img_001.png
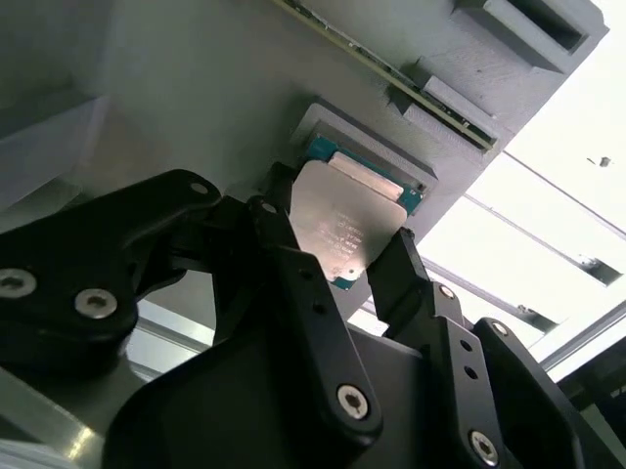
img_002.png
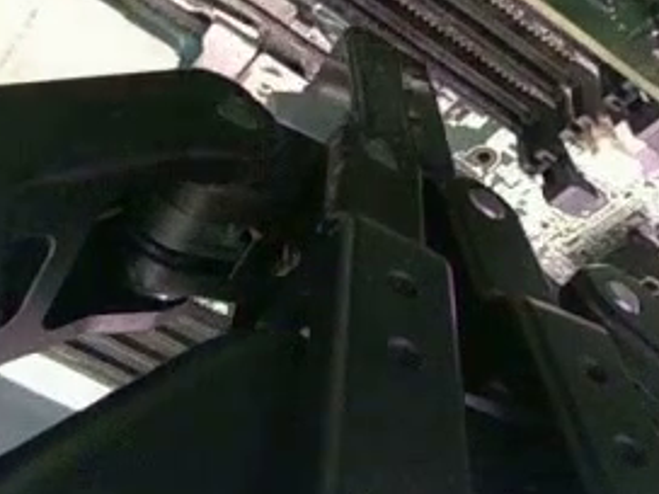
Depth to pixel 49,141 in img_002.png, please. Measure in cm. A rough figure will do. It's 9 cm away.
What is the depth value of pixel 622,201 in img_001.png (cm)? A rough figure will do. The camera is 17 cm from pixel 622,201 in img_001.png.
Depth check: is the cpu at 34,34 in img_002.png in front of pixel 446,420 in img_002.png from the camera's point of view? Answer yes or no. no
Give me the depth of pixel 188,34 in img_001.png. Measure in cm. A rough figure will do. The camera is 14 cm from pixel 188,34 in img_001.png.
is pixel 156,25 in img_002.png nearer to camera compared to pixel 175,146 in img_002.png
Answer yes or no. no
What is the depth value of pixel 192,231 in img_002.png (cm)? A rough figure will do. Somewhere near 11 cm.
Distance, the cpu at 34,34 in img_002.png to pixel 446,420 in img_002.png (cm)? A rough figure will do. Roughly 12 cm.
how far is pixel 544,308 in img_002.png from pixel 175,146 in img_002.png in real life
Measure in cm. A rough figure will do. I get 4 cm.
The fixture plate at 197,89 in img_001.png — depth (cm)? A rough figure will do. The fixture plate at 197,89 in img_001.png sits about 15 cm away.
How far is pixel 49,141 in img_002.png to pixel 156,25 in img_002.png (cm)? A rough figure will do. 8 cm or so.
